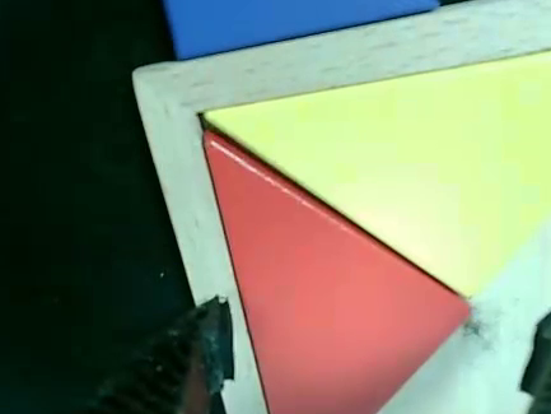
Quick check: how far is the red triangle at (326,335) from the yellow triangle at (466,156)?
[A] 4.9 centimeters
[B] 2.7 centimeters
A
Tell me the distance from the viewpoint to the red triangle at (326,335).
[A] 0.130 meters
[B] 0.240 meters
A
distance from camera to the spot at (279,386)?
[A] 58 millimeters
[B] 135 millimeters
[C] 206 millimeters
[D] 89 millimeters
B
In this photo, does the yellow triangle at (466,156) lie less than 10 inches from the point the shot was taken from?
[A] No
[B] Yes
B
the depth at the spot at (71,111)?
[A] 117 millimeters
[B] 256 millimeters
A
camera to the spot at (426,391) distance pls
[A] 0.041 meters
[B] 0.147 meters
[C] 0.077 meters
B
